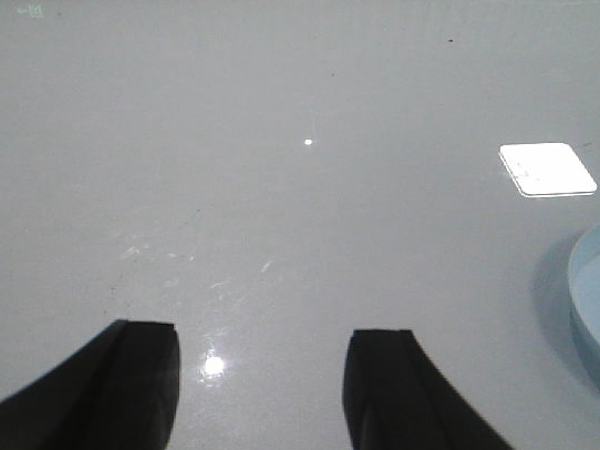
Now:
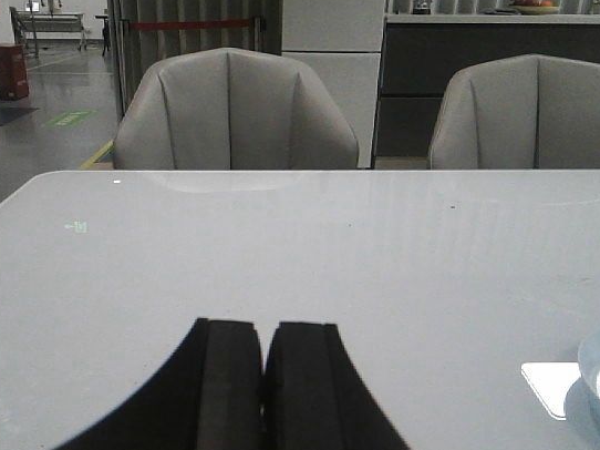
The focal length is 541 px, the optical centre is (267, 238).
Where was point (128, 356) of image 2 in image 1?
[96, 276]
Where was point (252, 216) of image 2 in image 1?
[222, 64]
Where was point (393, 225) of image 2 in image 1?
[382, 72]
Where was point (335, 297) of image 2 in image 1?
[316, 184]
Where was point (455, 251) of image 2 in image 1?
[450, 108]
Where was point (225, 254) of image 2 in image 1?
[192, 125]
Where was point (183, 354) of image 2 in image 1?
on the gripper
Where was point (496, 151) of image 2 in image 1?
out of view
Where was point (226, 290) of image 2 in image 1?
[196, 180]
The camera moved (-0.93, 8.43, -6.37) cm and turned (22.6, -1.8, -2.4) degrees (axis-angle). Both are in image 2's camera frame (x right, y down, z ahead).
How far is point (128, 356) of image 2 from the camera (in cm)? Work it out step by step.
In image 1: (96, 276)
Lens distortion: small
With the camera's turn undone = (96, 276) rotated by (-22.6, 1.8, 2.4) degrees = (90, 499)
Disparity in y = 499 - 356 = 143 px
Pixels from centre = 499 - 238 = 261 px
Depth = (focal length × move down - pixels from centre × move ahead) / disparity = (541 × 8.43 - 261 × (-6.37)) / 143 = (4560.63 - (-1662.57)) / 143 = 6223.2 / 143 = 43.5 cm
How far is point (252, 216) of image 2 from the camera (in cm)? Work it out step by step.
In image 1: (222, 64)
Lens distortion: small
With the camera's turn undone = (222, 64) rotated by (-22.6, 1.8, 2.4) degrees = (244, 282)
Disparity in y = 282 - 216 = 66 px
Pixels from centre = 282 - 238 = 44 px
Depth = (focal length × move down - pixels from centre × move ahead) / disparity = (541 × 8.43 - 44 × (-6.37)) / 66 = (4560.63 - (-280.28)) / 66 = 4840.91 / 66 = 73.3 cm
